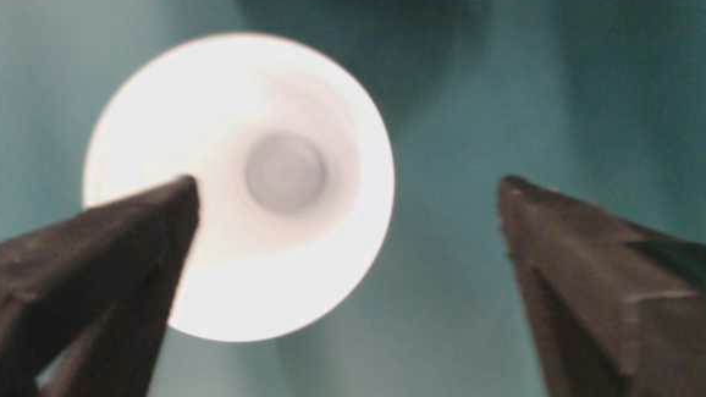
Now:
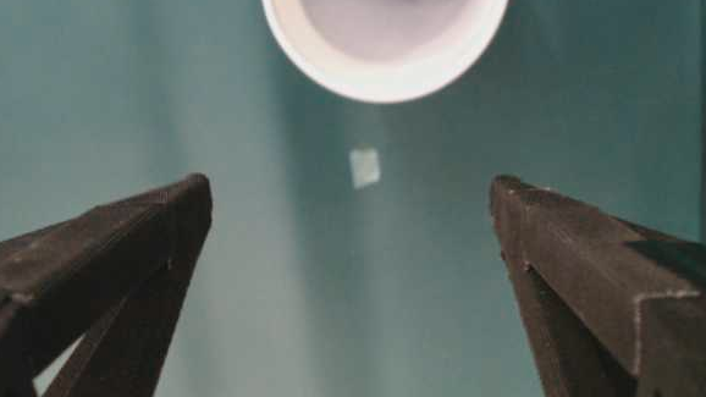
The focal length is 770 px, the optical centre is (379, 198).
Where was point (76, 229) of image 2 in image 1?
on the gripper
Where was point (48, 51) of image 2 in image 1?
out of view
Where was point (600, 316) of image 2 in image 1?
on the gripper
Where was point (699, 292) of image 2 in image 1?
on the gripper
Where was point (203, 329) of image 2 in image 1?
out of view
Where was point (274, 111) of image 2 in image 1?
hidden
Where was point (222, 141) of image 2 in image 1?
hidden
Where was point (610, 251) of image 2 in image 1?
on the gripper
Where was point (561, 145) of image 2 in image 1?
[553, 103]
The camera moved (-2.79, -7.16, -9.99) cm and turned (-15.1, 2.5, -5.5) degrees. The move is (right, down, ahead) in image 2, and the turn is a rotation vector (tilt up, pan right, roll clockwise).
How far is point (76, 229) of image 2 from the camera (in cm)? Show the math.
Match in image 1: it moves with the camera, so can't triangulate
Estimated depth ≈ 8.7 cm
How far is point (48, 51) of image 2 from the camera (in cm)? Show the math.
Match in image 1: out of view, so can't triangulate
Estimated depth ≈ 34.5 cm
